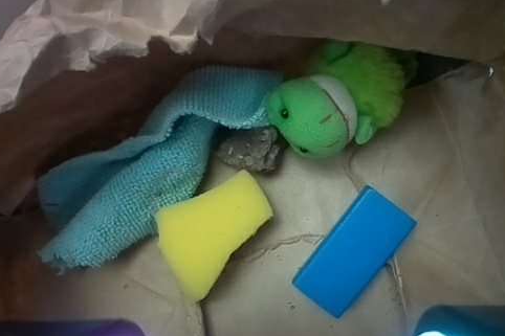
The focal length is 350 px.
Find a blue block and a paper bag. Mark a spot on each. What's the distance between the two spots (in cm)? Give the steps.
Blue block: pixel (355, 251), depth ≈ 17.0 cm
Paper bag: pixel (495, 195), depth ≈ 18.2 cm
Offset in the image plane ≈ 8.5 cm
Depth offset = 18.2 − 17.0 = 1.2 cm
Distance = √(offset in the image plane² + depth offset²) = √(8.5² + 1.2²) = 8.6 cm
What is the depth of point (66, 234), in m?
0.16
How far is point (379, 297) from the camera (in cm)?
18.1
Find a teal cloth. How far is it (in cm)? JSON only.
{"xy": [139, 187], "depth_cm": 16.1}
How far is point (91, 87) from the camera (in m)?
0.14
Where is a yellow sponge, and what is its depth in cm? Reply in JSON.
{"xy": [210, 228], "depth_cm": 16.0}
